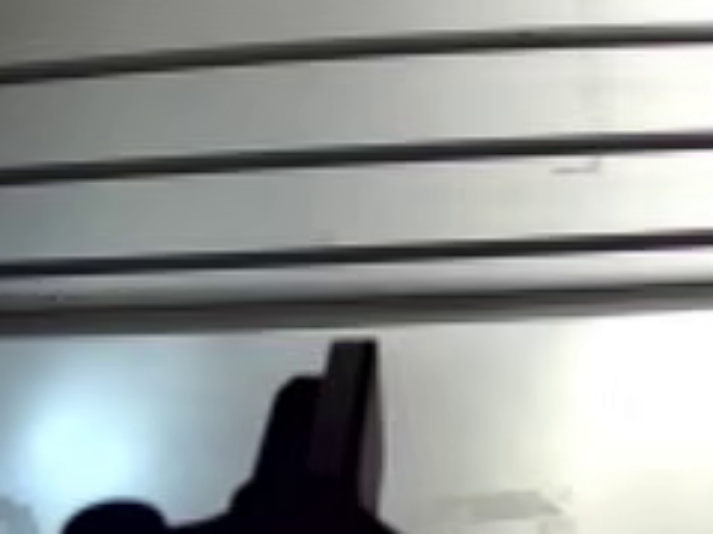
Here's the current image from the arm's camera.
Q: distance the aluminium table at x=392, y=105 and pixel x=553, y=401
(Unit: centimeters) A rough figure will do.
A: About 17 cm.
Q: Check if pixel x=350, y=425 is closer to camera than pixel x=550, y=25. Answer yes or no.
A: Yes.
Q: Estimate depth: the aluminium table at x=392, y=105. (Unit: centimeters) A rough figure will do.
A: About 49 cm.
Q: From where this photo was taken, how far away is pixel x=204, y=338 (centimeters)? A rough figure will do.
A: About 54 cm.
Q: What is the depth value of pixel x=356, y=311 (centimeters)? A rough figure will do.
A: About 54 cm.
